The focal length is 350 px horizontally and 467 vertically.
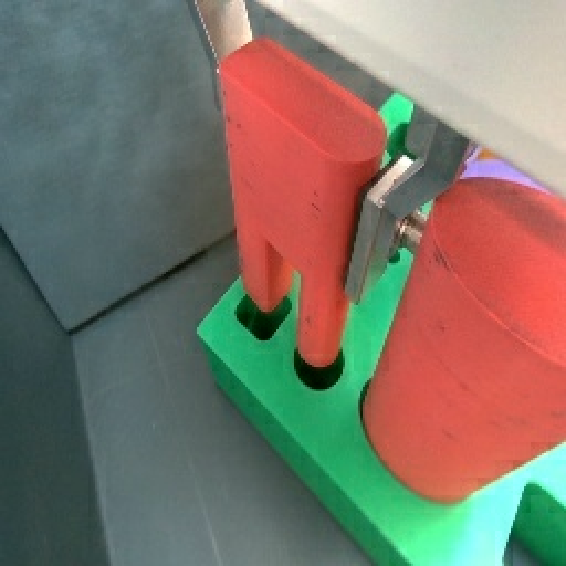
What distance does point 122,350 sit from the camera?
25.4 cm

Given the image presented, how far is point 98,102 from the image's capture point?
25.1 centimetres

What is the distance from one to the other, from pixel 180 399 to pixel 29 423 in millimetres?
84

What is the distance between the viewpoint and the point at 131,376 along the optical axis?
0.798 feet

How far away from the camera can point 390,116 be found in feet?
0.916

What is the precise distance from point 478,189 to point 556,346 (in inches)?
1.42

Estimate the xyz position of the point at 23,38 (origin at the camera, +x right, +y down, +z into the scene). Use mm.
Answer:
(-172, -126, 233)

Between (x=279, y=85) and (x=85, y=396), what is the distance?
0.685ft

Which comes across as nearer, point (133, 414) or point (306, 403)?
point (306, 403)

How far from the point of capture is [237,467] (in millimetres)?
209

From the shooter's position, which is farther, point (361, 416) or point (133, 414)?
point (133, 414)

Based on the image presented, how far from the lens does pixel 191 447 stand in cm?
21.7

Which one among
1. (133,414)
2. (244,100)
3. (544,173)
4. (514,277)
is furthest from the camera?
(133,414)

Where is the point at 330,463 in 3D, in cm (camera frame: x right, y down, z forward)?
(2.6, 6.3, 16.3)

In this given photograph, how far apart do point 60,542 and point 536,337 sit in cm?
20.9

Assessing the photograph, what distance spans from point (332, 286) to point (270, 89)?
63mm

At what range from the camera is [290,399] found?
0.179 metres

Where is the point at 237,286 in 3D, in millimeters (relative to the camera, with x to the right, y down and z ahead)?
(-23, 0, 207)

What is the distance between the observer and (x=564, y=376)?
0.074m

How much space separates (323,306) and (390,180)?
0.056 metres

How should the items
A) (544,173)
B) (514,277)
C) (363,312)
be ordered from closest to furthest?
1. (544,173)
2. (514,277)
3. (363,312)

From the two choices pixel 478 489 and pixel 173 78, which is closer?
pixel 478 489

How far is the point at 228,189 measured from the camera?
28.8 centimetres
